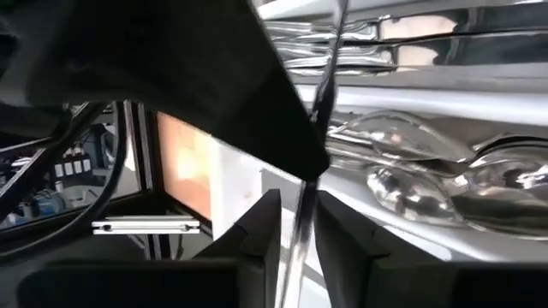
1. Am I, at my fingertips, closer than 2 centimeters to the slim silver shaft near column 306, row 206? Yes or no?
yes
